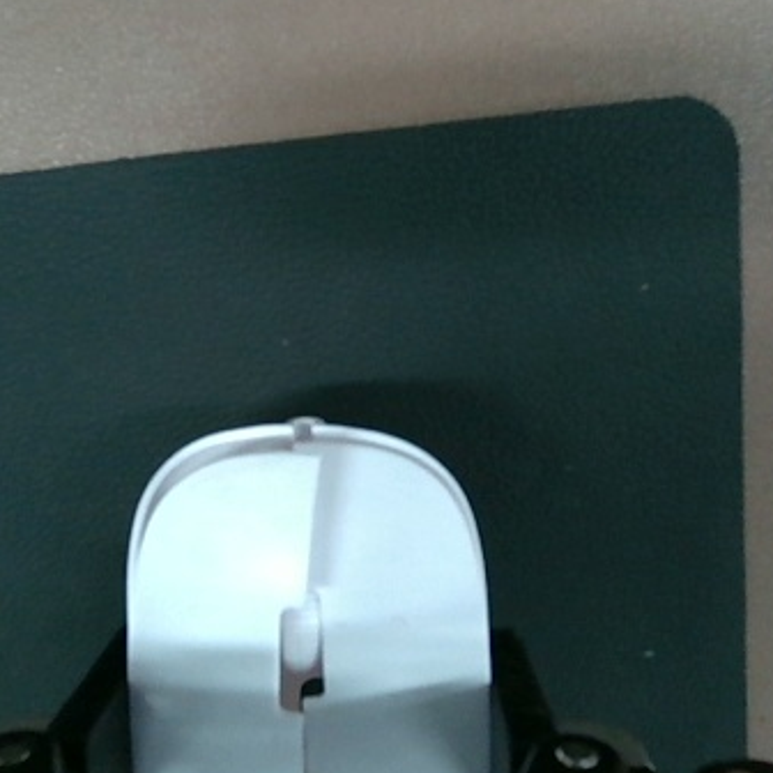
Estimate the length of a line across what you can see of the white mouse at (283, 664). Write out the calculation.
Actual span: about 5.3 cm
Edges: (130, 666), (489, 662)
Apparent span = sqrt((489 - 130)^2 + (666 - 662)^2) = 359 px
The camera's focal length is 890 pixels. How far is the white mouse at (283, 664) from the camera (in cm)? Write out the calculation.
Depth = focal length * actual span / apparent span = 890 * 5.3 / 359 = 13.1 cm
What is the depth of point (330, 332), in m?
0.166
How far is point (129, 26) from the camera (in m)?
0.154
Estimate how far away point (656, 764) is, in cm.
18.7
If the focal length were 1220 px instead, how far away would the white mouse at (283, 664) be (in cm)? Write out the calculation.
Depth = focal length * actual span / apparent span = 1220 * 5.3 / 359 = 18.0 cm
